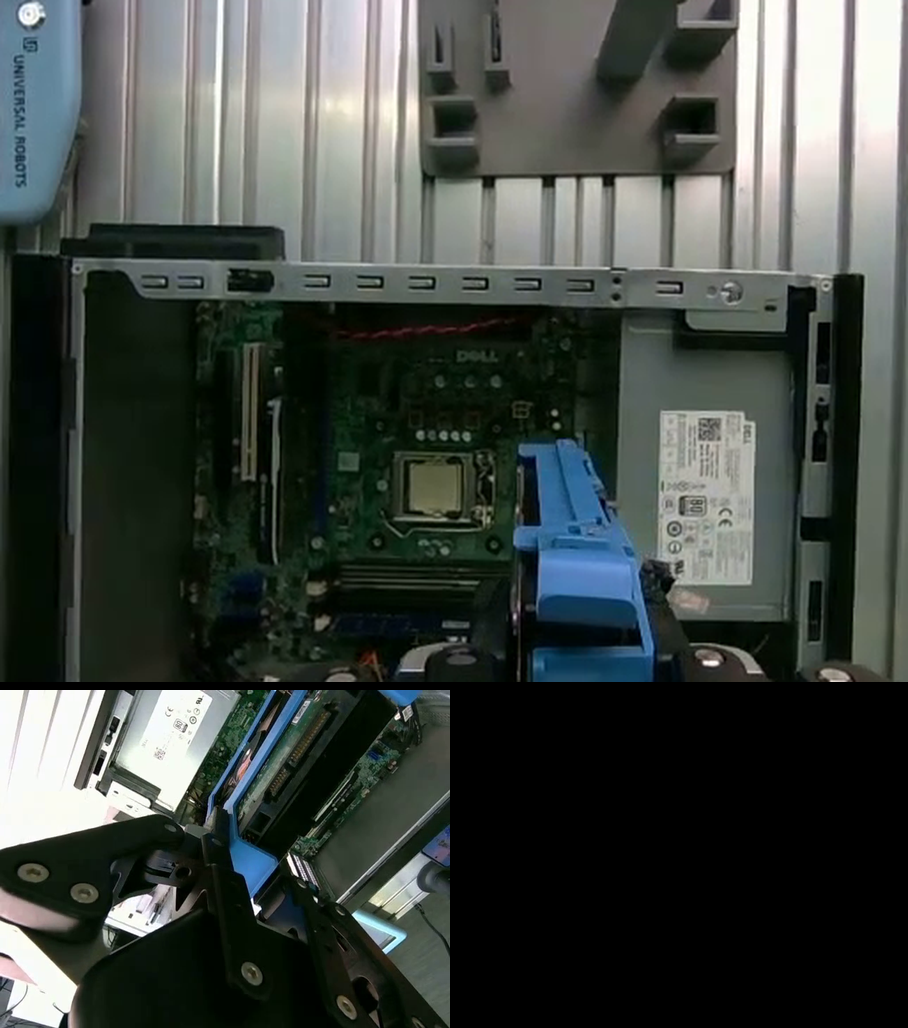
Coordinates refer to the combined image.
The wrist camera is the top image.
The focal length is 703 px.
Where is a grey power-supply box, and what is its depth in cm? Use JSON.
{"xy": [705, 367], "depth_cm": 30.9}
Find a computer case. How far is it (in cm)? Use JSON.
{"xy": [42, 432], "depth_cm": 29.2}
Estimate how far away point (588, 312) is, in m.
0.42
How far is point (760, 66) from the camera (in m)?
0.47
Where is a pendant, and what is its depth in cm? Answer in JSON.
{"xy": [15, 76], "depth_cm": 42.0}
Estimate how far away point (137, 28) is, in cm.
46.1
